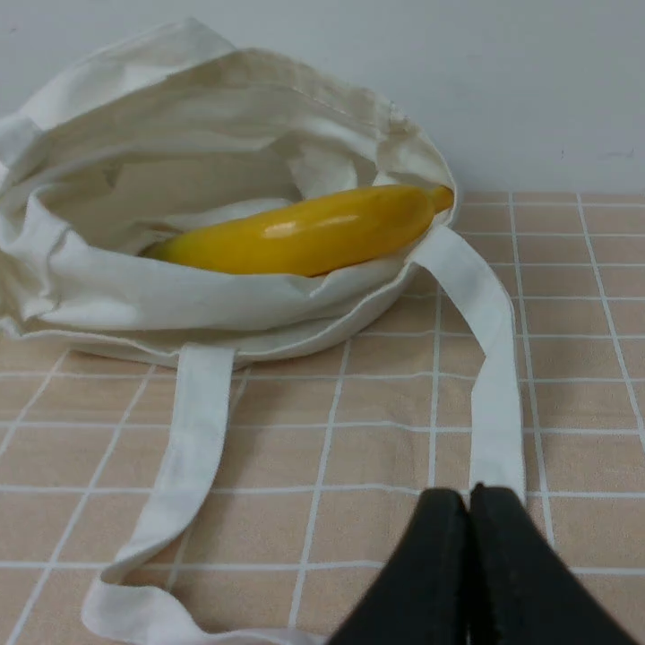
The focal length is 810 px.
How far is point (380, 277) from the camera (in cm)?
42.8
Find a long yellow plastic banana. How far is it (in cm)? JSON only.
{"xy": [299, 236], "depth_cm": 40.5}
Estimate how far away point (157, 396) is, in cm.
39.3
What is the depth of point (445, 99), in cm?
54.3
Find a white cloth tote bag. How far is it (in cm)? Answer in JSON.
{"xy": [120, 296], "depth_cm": 35.6}
